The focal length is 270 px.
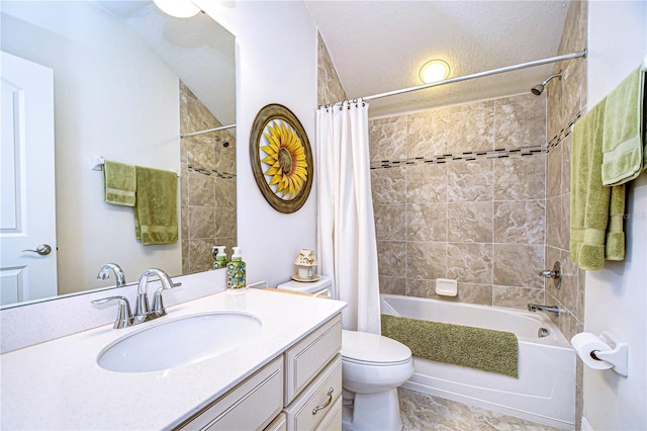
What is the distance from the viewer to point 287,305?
3.49ft

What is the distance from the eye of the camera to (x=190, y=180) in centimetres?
116

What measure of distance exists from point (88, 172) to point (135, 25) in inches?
22.2

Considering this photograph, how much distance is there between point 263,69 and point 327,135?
2.03 ft

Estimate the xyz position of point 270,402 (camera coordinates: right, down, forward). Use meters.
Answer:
(-0.13, 0.47, 0.69)

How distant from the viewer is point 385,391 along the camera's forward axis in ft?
4.76

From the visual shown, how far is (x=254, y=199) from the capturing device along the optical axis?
1494 mm

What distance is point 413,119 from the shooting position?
2.60m

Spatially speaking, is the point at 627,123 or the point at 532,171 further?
the point at 532,171

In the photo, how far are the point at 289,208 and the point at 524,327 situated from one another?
2023mm

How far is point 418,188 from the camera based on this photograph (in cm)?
259

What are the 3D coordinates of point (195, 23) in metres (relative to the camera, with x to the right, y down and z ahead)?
(-0.57, -0.85, 1.22)

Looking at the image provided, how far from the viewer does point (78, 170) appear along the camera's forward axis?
0.81 m

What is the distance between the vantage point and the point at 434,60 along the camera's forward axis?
84.4 inches

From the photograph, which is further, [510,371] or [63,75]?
[510,371]

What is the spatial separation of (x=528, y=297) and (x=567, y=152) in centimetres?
118

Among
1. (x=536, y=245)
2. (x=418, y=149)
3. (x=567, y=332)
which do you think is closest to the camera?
(x=567, y=332)

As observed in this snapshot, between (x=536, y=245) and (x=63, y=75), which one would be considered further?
(x=536, y=245)

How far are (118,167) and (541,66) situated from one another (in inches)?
106

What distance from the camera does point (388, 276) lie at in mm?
2709

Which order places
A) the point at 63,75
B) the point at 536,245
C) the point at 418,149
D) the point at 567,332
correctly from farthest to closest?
the point at 418,149 → the point at 536,245 → the point at 567,332 → the point at 63,75

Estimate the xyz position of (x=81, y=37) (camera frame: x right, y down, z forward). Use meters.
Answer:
(-0.73, -0.54, 0.83)

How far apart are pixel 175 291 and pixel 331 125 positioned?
1445 millimetres
